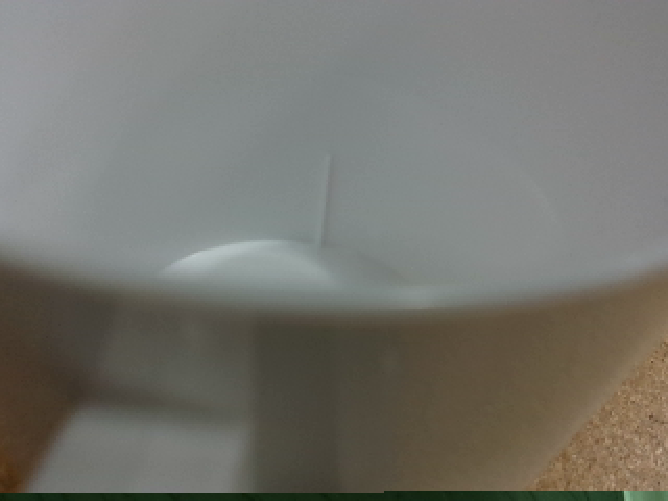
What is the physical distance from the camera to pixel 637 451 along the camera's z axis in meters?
0.19

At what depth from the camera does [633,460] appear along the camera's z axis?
0.613ft

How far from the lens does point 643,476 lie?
18.3 centimetres

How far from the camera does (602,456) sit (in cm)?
18.7

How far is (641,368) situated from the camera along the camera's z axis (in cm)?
20.6

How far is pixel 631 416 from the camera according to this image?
0.641 ft
